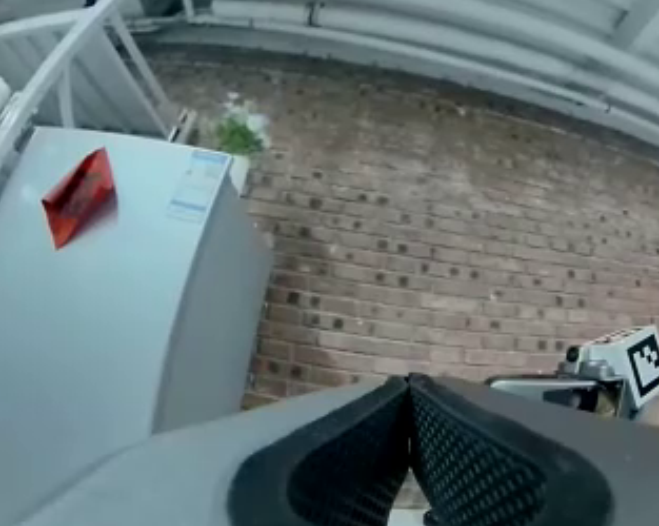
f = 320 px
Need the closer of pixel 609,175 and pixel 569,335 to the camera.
That would be pixel 569,335.

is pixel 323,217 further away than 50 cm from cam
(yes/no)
yes

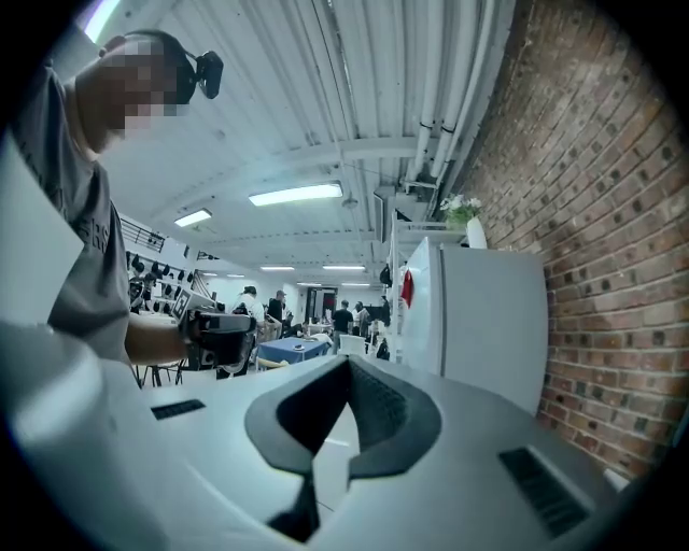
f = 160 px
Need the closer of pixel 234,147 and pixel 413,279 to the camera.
That would be pixel 413,279.

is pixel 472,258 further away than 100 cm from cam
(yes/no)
no

